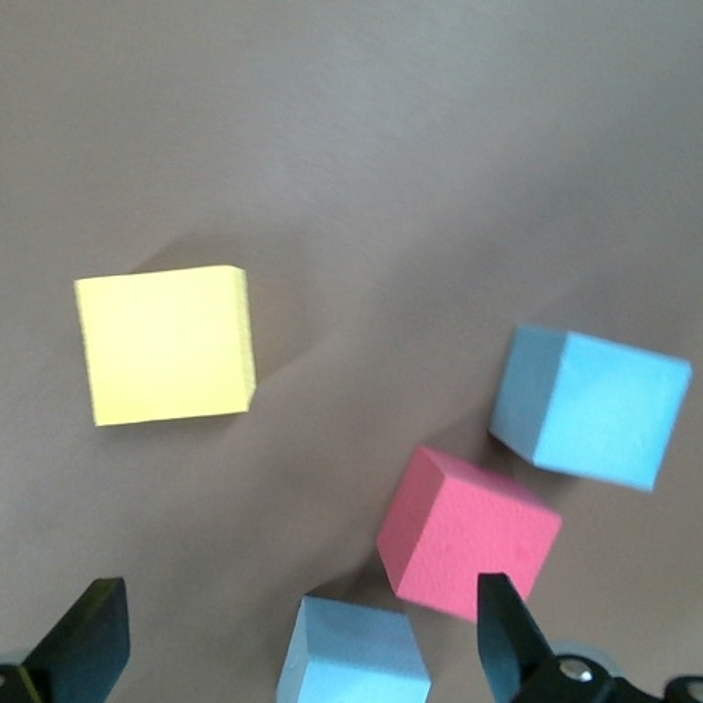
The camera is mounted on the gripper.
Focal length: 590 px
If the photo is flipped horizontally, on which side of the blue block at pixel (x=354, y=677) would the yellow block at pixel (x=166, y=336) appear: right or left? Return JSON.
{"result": "right"}
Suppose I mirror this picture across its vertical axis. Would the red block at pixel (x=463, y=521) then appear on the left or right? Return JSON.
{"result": "left"}
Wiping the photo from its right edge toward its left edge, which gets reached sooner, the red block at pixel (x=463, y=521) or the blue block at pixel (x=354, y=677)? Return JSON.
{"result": "the red block"}
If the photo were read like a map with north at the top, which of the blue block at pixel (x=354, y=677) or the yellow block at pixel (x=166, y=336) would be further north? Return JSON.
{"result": "the yellow block"}
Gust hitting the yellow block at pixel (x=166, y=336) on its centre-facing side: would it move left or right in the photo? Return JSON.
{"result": "left"}
